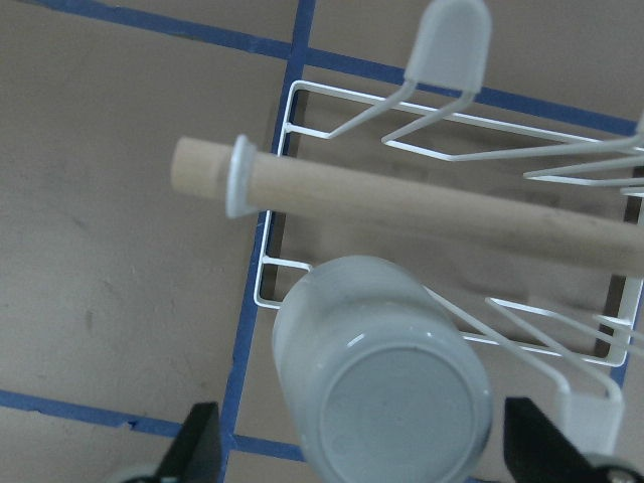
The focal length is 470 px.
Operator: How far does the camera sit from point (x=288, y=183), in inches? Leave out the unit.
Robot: 4.3
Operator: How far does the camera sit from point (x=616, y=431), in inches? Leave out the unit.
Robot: 5.3
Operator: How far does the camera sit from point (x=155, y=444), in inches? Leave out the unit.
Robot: 11.4
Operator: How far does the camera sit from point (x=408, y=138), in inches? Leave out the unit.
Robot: 11.1
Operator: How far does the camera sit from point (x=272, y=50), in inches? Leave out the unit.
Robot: 10.9
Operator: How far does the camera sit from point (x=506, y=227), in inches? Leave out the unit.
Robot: 4.4
